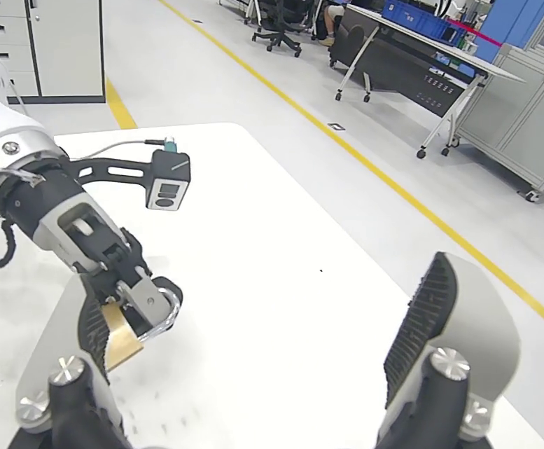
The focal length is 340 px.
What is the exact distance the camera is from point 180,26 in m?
4.066

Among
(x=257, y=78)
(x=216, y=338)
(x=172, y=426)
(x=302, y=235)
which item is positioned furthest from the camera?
(x=257, y=78)

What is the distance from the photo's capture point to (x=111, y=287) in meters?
0.233

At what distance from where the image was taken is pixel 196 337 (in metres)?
0.339

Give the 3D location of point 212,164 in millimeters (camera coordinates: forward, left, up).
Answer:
(594, 101, 107)

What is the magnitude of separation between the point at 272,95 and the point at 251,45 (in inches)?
60.43

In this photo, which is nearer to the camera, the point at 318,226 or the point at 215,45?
the point at 318,226

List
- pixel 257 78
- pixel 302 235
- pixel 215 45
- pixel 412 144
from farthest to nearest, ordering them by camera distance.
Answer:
pixel 215 45 → pixel 257 78 → pixel 412 144 → pixel 302 235

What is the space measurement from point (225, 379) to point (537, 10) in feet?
26.319

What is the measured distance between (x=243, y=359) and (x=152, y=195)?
0.189 meters

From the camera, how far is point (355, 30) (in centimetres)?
391.5

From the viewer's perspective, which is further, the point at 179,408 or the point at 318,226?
the point at 318,226

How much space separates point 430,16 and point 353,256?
9.678 feet

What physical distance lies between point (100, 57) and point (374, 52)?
240.5 cm

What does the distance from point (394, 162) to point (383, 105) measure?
123.2 cm

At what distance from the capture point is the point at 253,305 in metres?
0.392

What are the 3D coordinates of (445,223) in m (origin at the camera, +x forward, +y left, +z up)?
(2.153, -1.081, 0.006)

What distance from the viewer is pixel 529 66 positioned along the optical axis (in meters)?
2.648

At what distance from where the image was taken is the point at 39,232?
22.5 centimetres

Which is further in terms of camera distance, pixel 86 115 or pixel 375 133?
pixel 375 133

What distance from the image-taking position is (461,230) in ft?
7.009

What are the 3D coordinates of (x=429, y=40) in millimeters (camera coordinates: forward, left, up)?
(2653, -1183, 1379)

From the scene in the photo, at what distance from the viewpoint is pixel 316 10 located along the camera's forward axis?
16.814 feet
